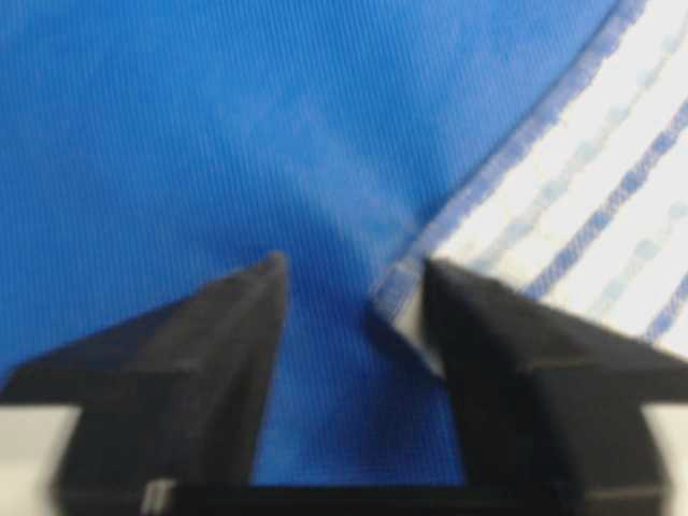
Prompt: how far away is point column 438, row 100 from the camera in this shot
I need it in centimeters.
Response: 16.7

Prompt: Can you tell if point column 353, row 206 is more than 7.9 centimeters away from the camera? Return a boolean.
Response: true

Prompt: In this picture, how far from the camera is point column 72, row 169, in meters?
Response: 0.158

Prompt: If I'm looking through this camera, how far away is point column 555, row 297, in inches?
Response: 6.3

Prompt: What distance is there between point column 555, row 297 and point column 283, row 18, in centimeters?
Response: 9.4

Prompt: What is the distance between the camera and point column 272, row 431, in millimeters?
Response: 152

